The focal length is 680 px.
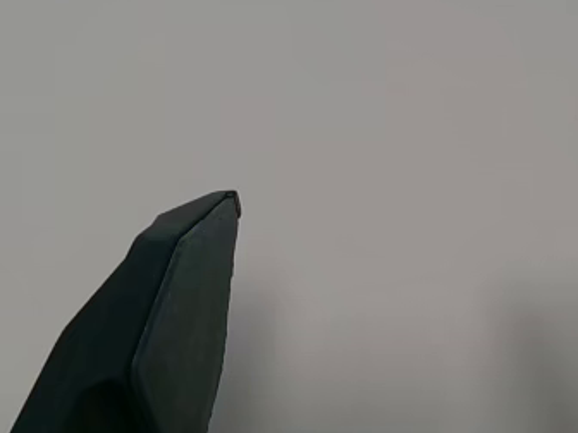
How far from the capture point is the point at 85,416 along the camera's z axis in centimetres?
7.9

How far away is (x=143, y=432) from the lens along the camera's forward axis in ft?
0.28

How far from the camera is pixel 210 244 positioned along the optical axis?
0.11 m

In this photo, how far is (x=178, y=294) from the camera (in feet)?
0.31

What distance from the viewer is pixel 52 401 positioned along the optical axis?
0.253 ft
